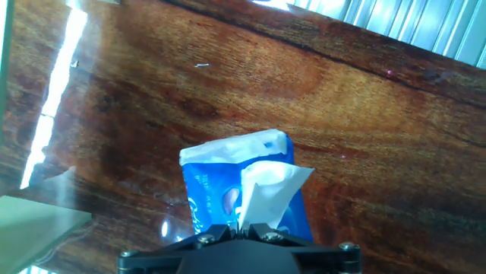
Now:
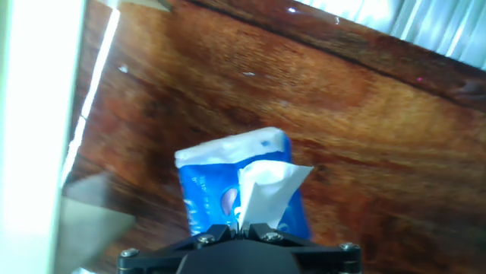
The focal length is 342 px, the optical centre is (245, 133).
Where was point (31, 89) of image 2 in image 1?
out of view
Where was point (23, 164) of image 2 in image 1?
out of view
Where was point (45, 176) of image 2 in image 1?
out of view
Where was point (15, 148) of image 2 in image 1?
out of view
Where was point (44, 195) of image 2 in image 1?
out of view
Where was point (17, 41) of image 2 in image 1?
out of view
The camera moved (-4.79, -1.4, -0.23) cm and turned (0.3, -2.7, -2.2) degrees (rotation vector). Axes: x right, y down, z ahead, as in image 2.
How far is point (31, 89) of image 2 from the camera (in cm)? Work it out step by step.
In image 1: out of view, so can't triangulate
Depth ≈ 36.9 cm
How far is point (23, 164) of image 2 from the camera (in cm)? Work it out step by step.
In image 1: out of view, so can't triangulate
Depth ≈ 38.0 cm
